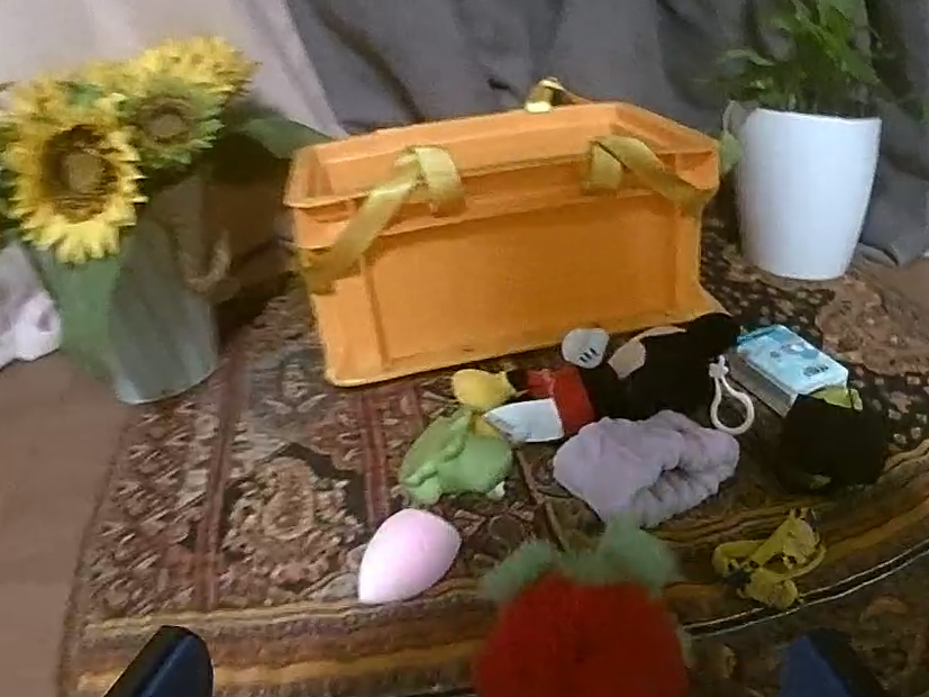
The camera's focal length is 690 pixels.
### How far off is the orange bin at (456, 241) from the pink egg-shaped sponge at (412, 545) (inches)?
Roughly 8.4 inches.

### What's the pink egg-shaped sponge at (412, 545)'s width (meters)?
Roughly 0.037 meters.

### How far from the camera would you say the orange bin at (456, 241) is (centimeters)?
Roughly 43.5 centimeters.

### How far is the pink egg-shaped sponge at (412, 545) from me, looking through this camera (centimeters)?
Roughly 31.4 centimeters.

